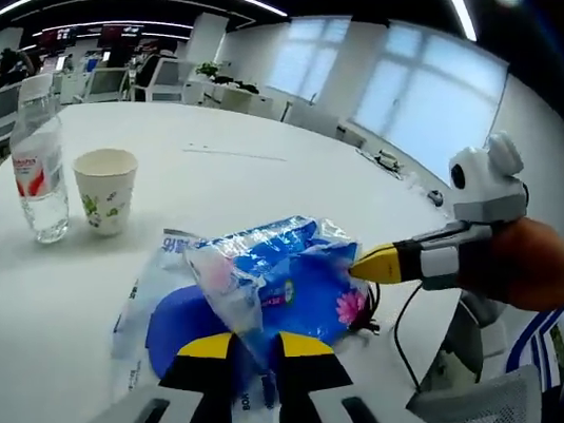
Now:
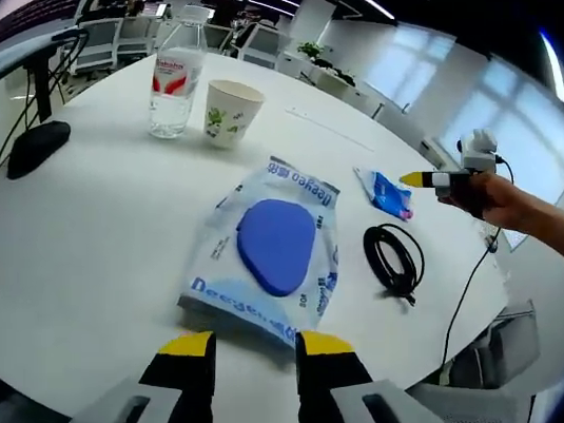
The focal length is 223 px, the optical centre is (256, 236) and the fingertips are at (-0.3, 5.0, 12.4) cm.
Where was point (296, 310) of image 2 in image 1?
[242, 416]
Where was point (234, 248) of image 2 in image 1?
[150, 371]
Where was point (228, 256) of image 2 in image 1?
[146, 381]
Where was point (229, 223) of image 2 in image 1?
[134, 346]
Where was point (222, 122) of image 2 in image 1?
[99, 209]
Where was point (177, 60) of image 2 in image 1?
[29, 154]
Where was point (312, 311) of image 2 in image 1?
[260, 409]
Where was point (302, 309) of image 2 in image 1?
[247, 413]
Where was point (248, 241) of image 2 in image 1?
[160, 358]
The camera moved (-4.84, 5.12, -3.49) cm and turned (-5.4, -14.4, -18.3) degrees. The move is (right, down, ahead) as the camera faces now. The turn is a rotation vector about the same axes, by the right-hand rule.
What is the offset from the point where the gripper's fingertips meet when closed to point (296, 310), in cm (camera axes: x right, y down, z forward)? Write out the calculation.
Same point in image 1: (242, 416)
Lens distortion: too large to triangulate
Depth ≈ 16.9 cm
Right of the camera ≈ 3.2 cm
Down from the camera ≈ 5.9 cm
Offset = (right, down, depth) - fingertips = (3.2, 5.9, 16.9) - (-0.3, 5.0, 12.4) = (3.5, 0.9, 4.5) cm
If I closed now, would that point be between the fingertips? no
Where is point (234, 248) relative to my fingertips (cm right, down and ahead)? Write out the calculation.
Same point in image 1: (150, 371)
Lens distortion: too large to triangulate
Depth ≈ 18.2 cm
Right of the camera = (x - centre x) * depth / focal length = (234 - 256) * 18.2 / 223 = -1.8 cm
Down from the camera = (y - centre y) * depth / focal length = (248 - 236) * 18.2 / 223 = 1.0 cm
Offset = (right, down, depth) - fingertips = (-1.8, 1.0, 18.2) - (-0.3, 5.0, 12.4) = (-1.5, -4.0, 5.8) cm
If I closed now, would that point be between the fingertips? no
